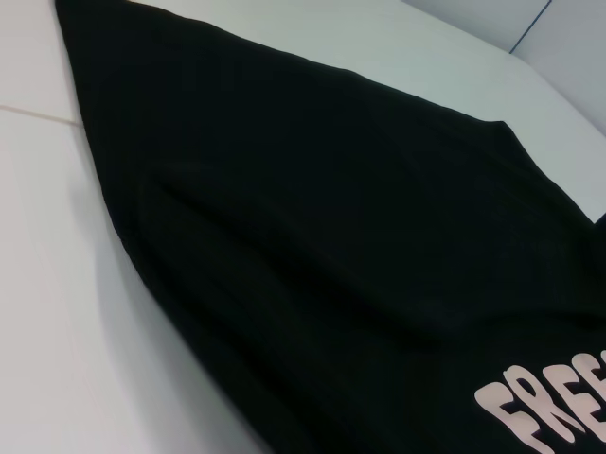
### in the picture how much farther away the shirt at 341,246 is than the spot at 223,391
The extra depth of the shirt at 341,246 over the spot at 223,391 is 11.8 centimeters.

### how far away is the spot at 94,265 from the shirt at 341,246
Measured in 3D, the distance from the shirt at 341,246 to the spot at 94,265 is 15.6 centimeters.

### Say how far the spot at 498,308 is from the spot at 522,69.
The actual distance between the spot at 498,308 and the spot at 522,69 is close to 84.0 centimeters.

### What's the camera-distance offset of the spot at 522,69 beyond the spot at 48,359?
The depth of the spot at 522,69 exceeds that of the spot at 48,359 by 87.8 centimeters.

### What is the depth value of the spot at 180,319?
Along the camera's viewing axis, the spot at 180,319 is 25.5 centimeters out.

